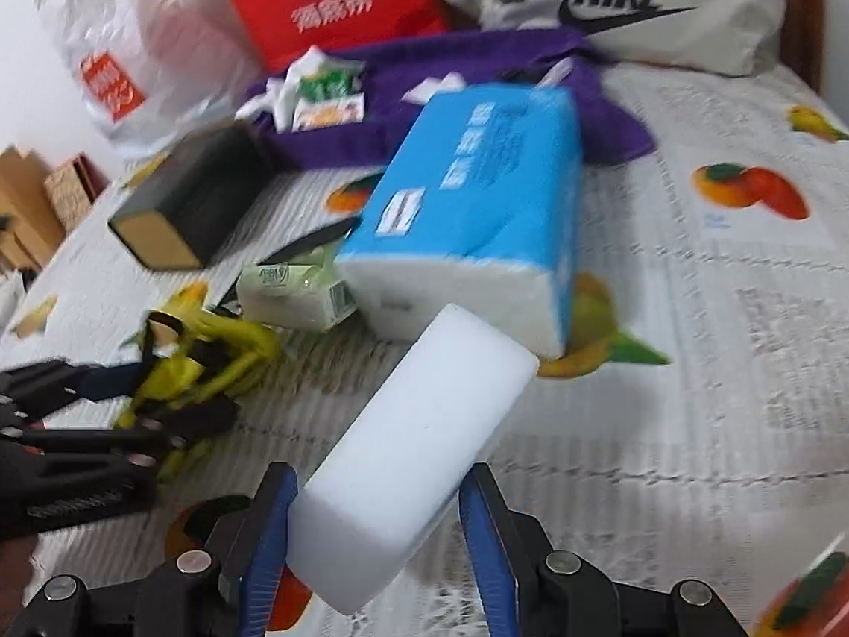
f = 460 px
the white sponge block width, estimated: 0.030 metres
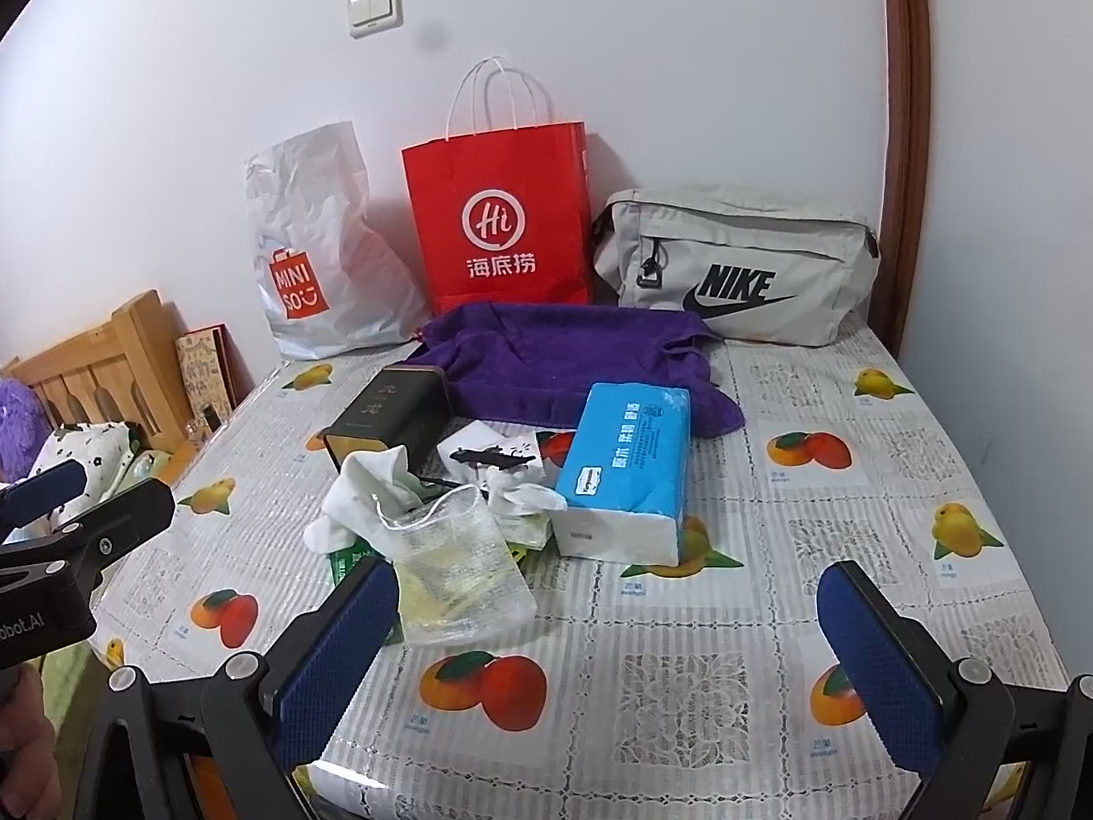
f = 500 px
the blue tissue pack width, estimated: 0.088 metres
